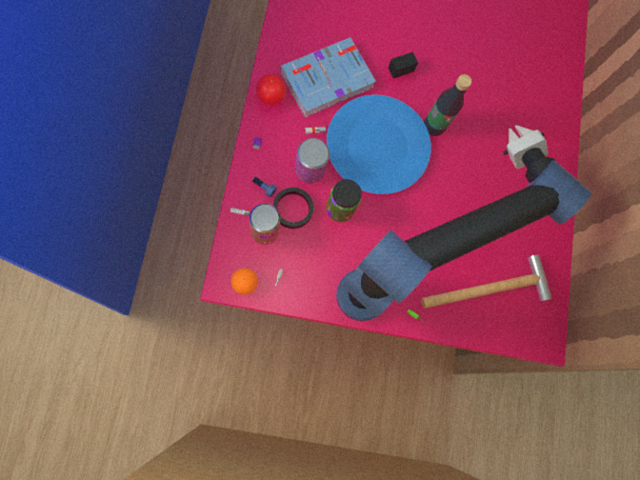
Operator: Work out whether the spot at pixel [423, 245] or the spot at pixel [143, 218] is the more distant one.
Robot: The spot at pixel [143, 218].
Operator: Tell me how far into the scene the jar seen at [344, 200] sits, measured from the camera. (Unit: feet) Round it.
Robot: 4 feet.
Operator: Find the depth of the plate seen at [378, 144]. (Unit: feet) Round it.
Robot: 5 feet.
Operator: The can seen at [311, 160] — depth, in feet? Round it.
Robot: 4 feet.
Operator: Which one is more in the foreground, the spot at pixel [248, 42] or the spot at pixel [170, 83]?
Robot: The spot at pixel [170, 83].
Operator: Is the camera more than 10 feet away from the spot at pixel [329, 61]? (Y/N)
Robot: N.
